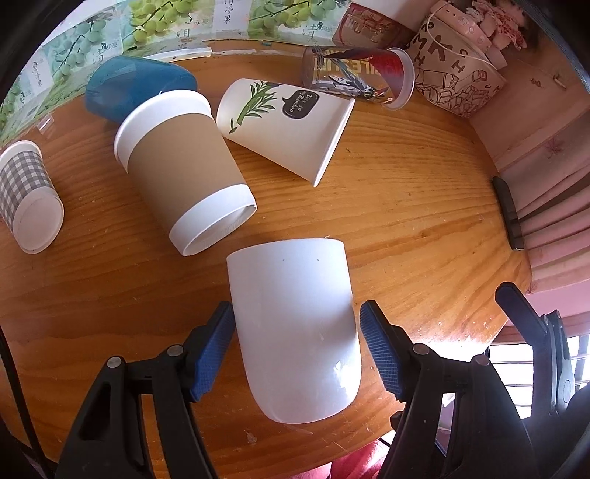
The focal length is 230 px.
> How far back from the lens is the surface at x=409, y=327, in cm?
16.8 cm
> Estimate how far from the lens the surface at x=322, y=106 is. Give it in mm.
118 mm
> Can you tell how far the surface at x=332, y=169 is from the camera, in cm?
18.9 cm
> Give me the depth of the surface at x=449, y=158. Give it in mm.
265 mm
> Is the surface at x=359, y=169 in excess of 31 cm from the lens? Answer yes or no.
no
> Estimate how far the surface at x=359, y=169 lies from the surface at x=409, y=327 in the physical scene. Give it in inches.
5.9 in
